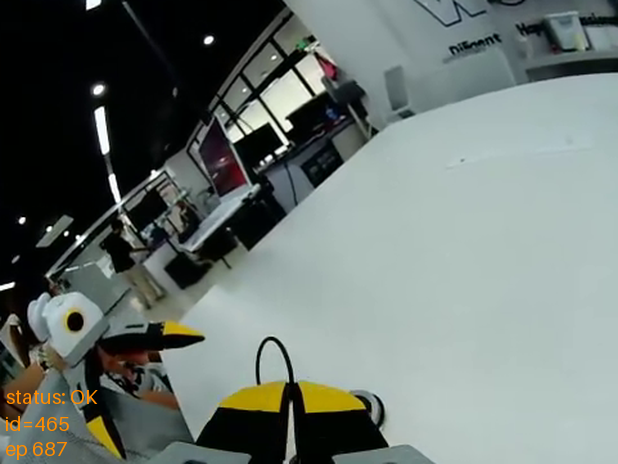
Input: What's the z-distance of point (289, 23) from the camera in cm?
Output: Looks like 287.1 cm.
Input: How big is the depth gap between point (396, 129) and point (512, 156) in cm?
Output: Estimated 62.7 cm.
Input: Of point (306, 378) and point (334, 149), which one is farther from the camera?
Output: Point (334, 149) is farther.
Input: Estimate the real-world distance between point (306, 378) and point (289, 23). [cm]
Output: approx 396.0 cm
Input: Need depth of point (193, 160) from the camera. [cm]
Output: Its depth is about 503.0 cm.
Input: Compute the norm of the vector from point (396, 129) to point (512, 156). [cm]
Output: My estimate is 68.4 cm.
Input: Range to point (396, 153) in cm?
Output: Point (396, 153) sits about 71.0 cm away.
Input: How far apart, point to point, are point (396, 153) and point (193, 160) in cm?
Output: Roughly 517.9 cm.
